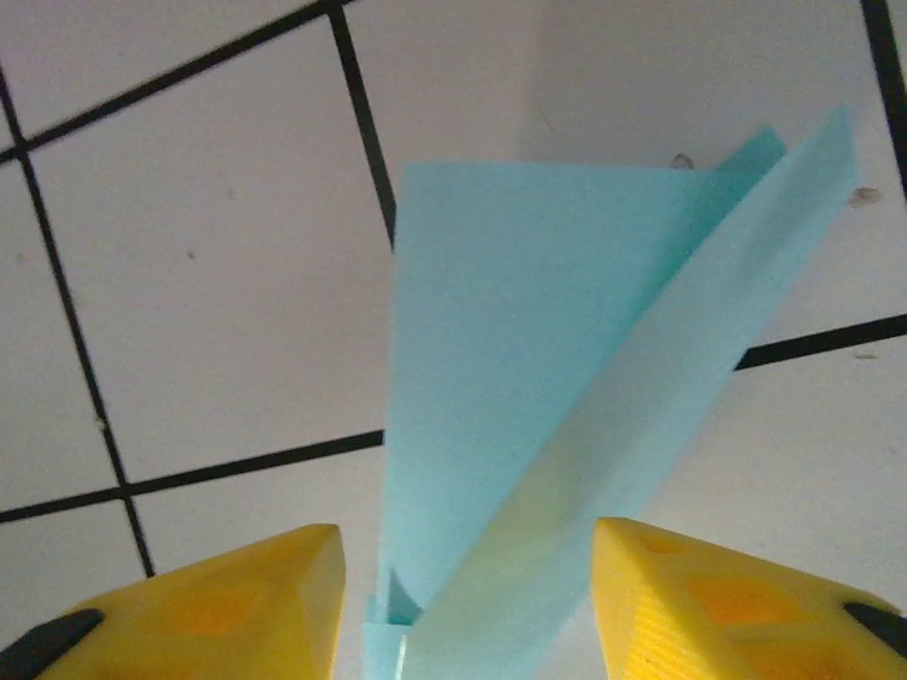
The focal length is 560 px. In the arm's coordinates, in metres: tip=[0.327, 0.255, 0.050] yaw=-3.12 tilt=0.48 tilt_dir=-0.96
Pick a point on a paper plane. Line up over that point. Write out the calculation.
Paper plane: pixel (569, 367)
Going straight down, the gripper lands at: (508, 486)
Gap right in the image ≈ 0.014 m
Gap up in the image ≈ 0.028 m
Image right, in the arm's axes = (cos(yaw), sin(yaw)) = (cos(-3.12), sin(-3.12)) = (-1.000, -0.022)
Image up, in the arm's axes = (-sin(yaw), cos(yaw)) = (0.022, -1.000)
Move = gap right × image right + gap up × image up = 0.014 × (-1.000, -0.022) + 0.028 × (0.022, -1.000) = (-0.013, -0.028) m
Target = tip + move = (0.327, 0.255) + (-0.013, -0.028) = (0.314, 0.227) m
Distance to move = √((-0.013)² + (-0.028)²) = 0.031 m
Already lined up (within 0.02 m)? 0.031 ≥ 0.02, so no
